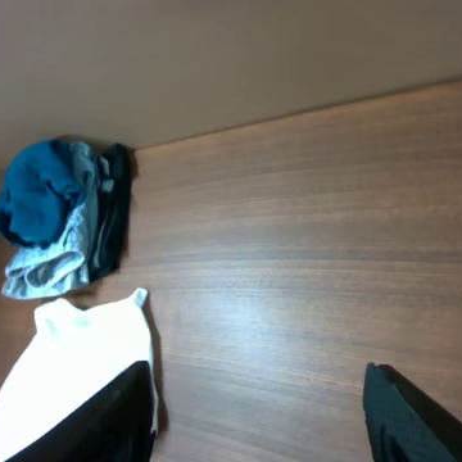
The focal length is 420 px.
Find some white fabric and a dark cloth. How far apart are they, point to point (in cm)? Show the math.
White fabric: at (87, 344), depth ≈ 69.8 cm
Dark cloth: at (39, 196), depth ≈ 74.6 cm
Offset in the image plane ≈ 27.5 cm
Depth offset = 74.6 - 69.8 = 4.8 cm
Distance = sqrt(offset in the image plane^2 + depth offset^2) = sqrt(27.5^2 + 4.8^2) = 27.9 cm
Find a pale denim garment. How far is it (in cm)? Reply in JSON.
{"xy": [48, 271], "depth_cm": 75.1}
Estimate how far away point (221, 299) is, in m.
0.59
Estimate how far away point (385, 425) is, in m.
0.08
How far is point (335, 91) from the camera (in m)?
0.58
